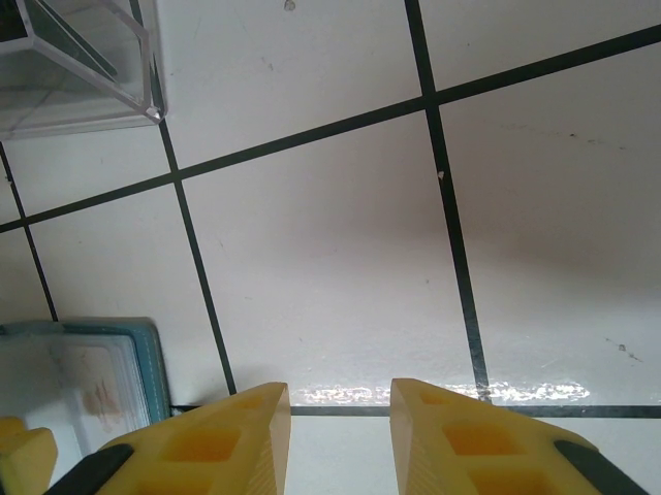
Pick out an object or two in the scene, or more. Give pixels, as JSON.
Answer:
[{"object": "clear tray", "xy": [88, 57]}]

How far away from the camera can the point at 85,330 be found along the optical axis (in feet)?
0.639

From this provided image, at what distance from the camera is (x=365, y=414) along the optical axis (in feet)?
0.491

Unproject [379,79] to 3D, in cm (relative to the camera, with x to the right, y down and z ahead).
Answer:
(1.5, -5.3, 12.4)

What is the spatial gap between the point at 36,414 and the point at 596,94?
0.925 ft

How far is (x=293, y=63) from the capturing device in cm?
13.3

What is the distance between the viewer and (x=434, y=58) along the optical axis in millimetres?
118

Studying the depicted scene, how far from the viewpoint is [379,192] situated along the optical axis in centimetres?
13.1

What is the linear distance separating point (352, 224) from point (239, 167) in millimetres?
48

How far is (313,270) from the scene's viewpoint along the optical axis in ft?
0.478

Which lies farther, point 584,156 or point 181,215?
point 181,215

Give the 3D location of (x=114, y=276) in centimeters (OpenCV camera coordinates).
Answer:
(-9.8, 1.1, 18.4)

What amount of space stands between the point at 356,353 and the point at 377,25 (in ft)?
0.351

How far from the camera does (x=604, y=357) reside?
116 millimetres

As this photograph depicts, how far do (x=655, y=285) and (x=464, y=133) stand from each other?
0.066 m

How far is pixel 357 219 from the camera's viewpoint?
0.445 ft

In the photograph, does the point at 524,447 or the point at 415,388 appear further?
the point at 415,388

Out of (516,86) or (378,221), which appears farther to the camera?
(378,221)
